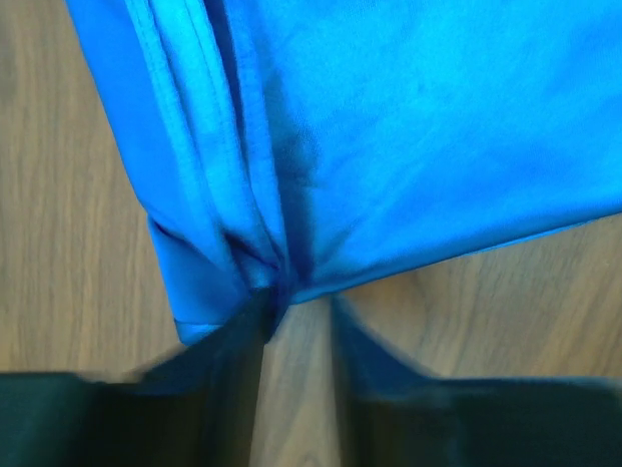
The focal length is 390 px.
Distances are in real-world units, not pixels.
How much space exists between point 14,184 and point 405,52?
7.62 inches

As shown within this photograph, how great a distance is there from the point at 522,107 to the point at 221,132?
4.26 inches

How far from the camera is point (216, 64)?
145 mm

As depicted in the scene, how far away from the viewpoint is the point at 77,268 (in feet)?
0.650

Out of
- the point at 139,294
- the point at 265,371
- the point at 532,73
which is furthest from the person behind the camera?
the point at 139,294

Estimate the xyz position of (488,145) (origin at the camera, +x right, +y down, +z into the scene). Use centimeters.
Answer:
(6.3, -3.1, 13.7)

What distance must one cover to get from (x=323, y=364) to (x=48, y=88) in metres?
0.181

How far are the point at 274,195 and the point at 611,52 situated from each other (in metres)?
0.125

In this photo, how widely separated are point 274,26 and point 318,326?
10.9 centimetres

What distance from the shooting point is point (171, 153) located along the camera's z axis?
0.153 m

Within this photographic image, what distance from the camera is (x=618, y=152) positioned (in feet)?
0.423

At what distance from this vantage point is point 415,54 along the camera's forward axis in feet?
0.446

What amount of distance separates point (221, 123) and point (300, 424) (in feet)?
0.472

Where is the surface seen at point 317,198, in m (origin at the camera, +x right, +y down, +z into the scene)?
(0.002, -0.014, 0.156)

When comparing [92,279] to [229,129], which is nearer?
[229,129]

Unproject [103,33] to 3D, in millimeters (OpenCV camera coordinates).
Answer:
(-79, -76, 149)

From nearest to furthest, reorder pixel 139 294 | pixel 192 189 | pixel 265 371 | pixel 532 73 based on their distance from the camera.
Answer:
1. pixel 265 371
2. pixel 532 73
3. pixel 192 189
4. pixel 139 294

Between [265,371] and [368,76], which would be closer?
[265,371]

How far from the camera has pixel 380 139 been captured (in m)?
0.146

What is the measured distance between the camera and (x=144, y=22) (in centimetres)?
14.2

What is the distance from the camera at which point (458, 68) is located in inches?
5.26

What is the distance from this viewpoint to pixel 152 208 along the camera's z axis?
0.546ft

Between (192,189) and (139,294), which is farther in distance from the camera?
(139,294)
